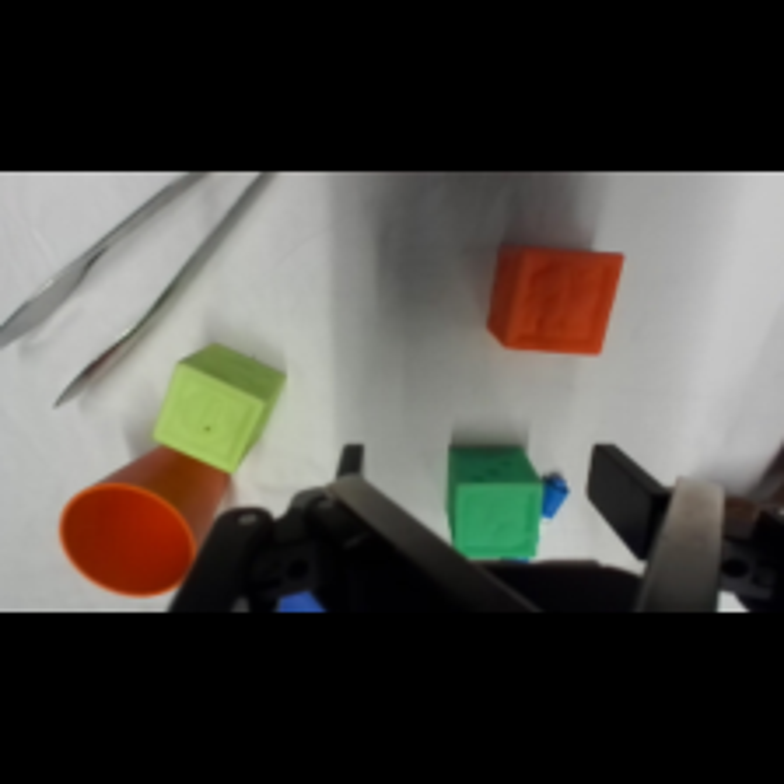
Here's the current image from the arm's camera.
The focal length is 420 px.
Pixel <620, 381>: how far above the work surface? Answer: 0.000 m
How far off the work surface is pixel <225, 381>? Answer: 0.047 m
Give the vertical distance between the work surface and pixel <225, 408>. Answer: 0.047 m
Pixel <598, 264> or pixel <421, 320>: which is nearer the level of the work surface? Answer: pixel <421, 320>
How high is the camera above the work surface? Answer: 0.284 m
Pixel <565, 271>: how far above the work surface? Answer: 0.049 m
